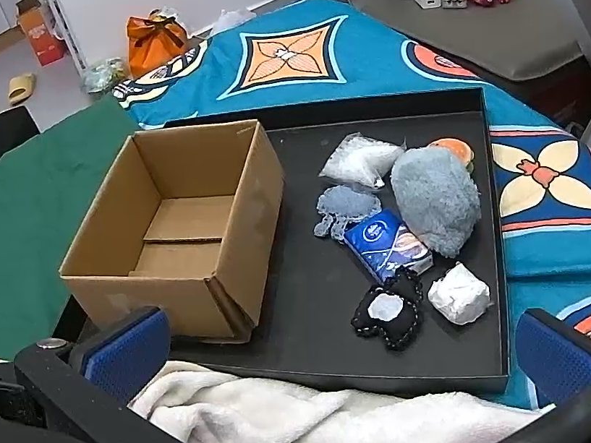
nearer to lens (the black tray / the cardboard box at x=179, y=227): The black tray.
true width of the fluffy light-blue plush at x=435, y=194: 0.091 m.
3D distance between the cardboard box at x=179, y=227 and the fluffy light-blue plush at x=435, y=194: 0.279 m.
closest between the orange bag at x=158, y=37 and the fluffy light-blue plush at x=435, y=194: The fluffy light-blue plush.
